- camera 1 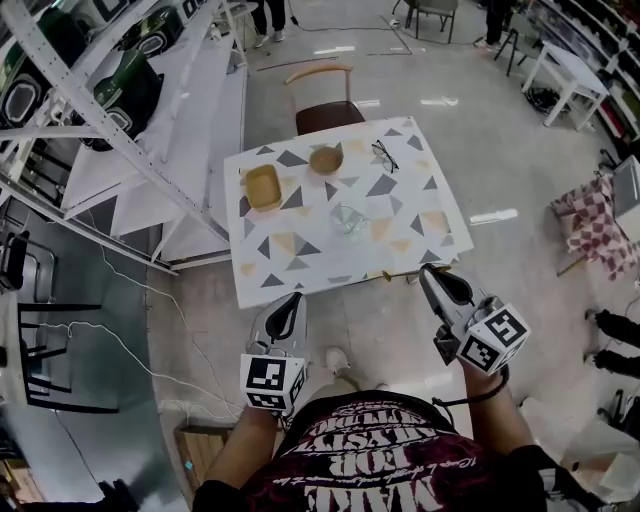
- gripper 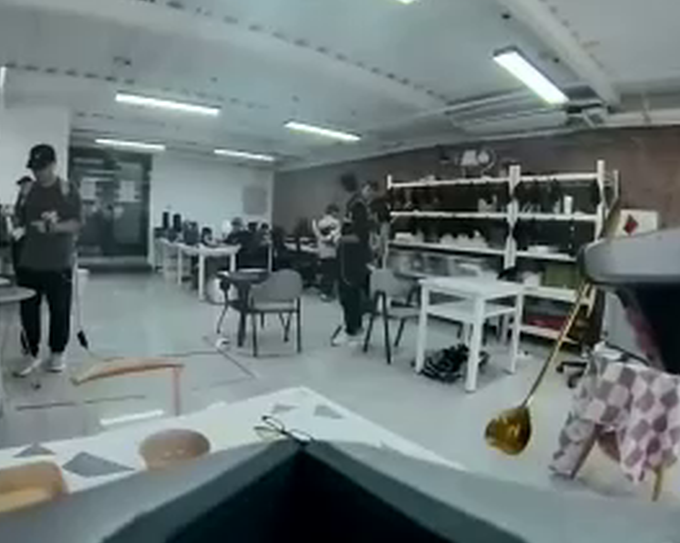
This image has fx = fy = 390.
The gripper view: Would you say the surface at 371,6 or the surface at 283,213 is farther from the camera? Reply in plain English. The surface at 283,213 sits farther back.
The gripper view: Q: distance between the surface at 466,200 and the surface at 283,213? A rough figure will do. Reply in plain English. Best guess: 8 feet.
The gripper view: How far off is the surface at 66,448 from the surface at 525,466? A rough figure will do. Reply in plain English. 7 feet or so.
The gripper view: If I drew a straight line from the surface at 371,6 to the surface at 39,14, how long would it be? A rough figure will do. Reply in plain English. Estimated: 9 feet.
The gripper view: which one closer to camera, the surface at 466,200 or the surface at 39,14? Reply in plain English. The surface at 39,14.
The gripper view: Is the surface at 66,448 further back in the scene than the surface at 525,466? no
